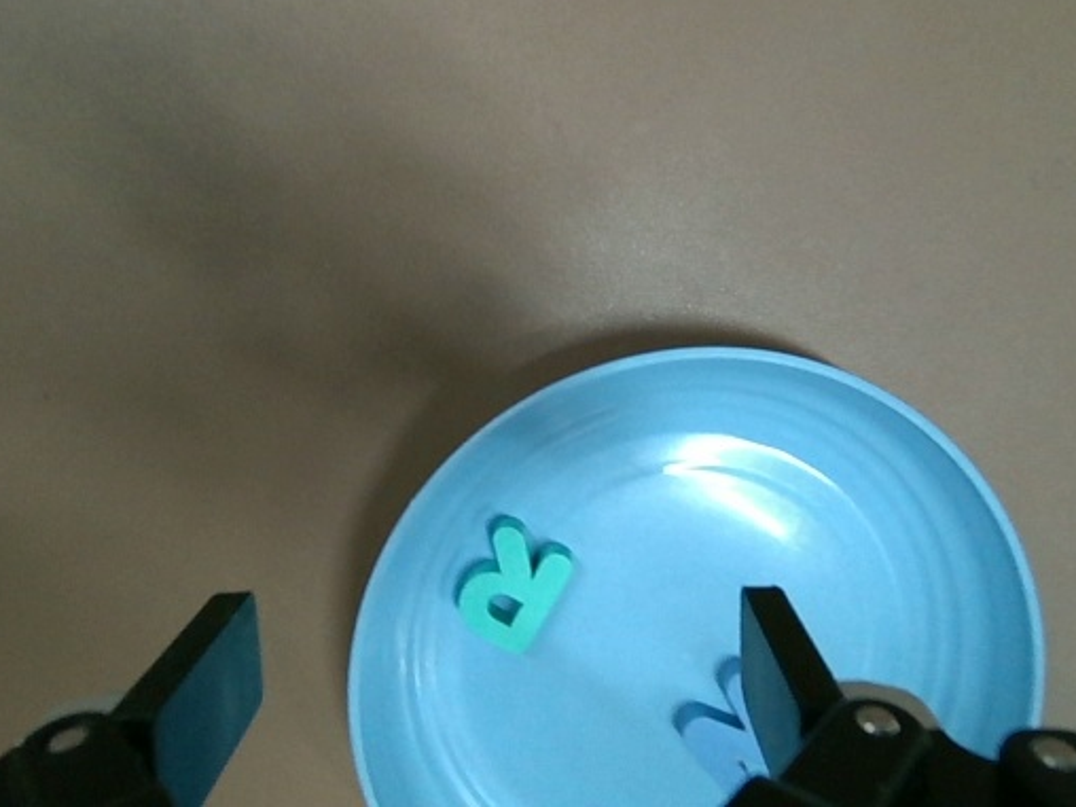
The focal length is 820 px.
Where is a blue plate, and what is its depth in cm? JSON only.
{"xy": [867, 513], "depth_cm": 24.4}
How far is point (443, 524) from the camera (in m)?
0.229
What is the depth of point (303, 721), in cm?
24.6
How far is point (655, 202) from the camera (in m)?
0.238
